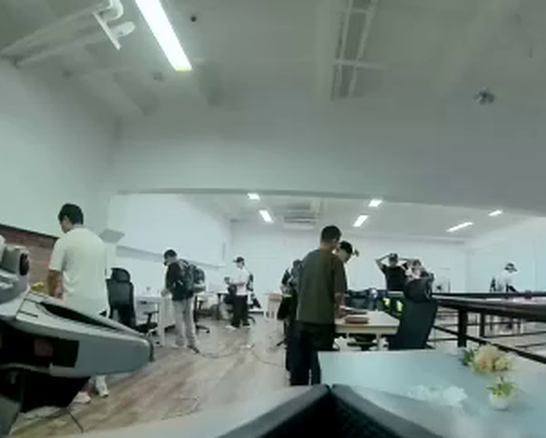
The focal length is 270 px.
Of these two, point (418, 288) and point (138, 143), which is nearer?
point (418, 288)

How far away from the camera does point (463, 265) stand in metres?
4.202

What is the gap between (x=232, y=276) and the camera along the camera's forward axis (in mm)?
5259

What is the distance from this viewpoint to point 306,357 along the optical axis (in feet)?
6.488

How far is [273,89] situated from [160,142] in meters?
1.579

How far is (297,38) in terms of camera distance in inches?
100.64

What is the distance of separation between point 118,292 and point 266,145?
245.7cm

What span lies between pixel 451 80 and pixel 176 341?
5.174 metres

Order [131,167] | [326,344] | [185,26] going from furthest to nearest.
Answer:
[131,167] > [185,26] > [326,344]

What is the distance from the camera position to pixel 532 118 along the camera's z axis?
104.73 inches

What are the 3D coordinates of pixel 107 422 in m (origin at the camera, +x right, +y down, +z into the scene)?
(-1.282, 1.390, 1.585)

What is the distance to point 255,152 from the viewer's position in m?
3.311

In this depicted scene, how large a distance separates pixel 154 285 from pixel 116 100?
9.169 feet

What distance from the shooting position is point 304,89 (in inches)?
131.94

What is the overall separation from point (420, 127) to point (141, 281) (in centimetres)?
452.6

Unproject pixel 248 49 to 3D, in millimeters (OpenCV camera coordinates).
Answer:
(-314, -1786, 2768)

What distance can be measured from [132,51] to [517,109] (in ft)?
15.420

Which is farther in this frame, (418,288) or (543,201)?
(543,201)

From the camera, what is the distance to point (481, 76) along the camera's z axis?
8.245ft

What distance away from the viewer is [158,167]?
3.457m

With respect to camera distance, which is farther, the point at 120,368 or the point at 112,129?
the point at 112,129

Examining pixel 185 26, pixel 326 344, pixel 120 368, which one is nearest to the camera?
pixel 120 368

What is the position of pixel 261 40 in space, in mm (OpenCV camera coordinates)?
(-182, -1813, 2632)
